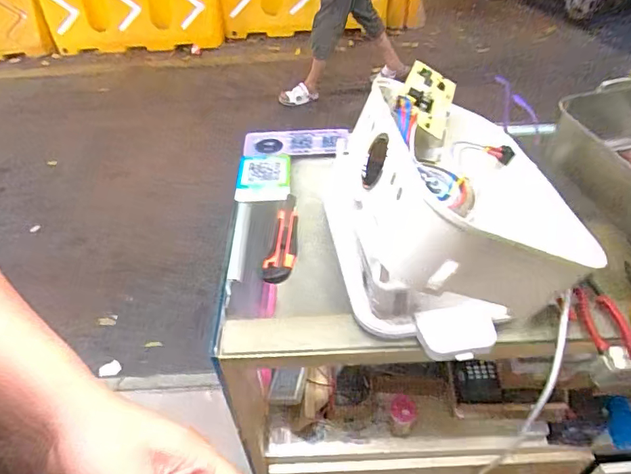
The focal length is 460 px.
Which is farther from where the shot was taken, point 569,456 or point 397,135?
point 569,456

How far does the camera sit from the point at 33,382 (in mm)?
301

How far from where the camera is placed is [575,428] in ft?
2.566

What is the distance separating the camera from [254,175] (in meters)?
0.797

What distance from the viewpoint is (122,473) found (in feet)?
0.880

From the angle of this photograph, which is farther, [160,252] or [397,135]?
[160,252]

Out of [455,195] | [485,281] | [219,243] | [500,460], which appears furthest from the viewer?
[219,243]

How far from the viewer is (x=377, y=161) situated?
1.758ft

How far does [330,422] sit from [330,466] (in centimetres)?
7.4

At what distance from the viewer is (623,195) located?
0.684 metres

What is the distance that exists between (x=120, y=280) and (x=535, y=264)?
193.6cm

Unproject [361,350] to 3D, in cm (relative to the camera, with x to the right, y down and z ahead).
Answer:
(5.6, 13.6, 54.7)

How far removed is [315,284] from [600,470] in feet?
1.995

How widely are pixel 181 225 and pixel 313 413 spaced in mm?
1581

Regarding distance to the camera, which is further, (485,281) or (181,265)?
(181,265)

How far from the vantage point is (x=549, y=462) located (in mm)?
818

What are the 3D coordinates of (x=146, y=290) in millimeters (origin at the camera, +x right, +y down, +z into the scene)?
(-720, 227, 1942)

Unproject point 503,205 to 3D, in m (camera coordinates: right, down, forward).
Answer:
(0.274, -0.046, 0.665)

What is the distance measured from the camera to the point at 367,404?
0.831m

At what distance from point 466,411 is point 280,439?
32.7cm

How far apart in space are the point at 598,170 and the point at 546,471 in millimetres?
554

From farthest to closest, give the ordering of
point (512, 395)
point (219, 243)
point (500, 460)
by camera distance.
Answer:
point (219, 243)
point (500, 460)
point (512, 395)

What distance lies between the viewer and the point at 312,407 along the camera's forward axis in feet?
2.654
